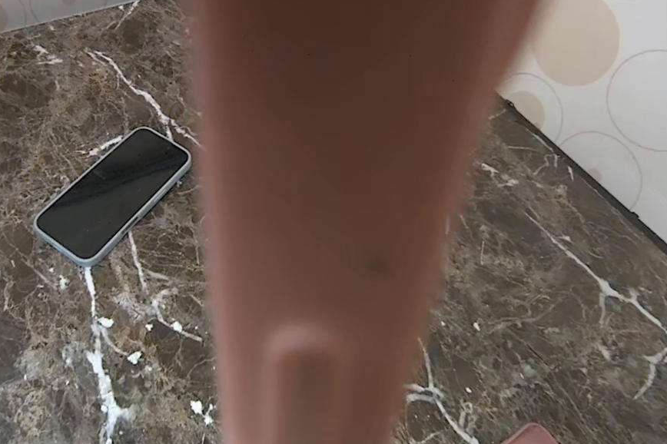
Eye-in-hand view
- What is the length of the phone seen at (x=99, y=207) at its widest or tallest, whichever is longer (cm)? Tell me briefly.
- Best guess, 15.0 cm.
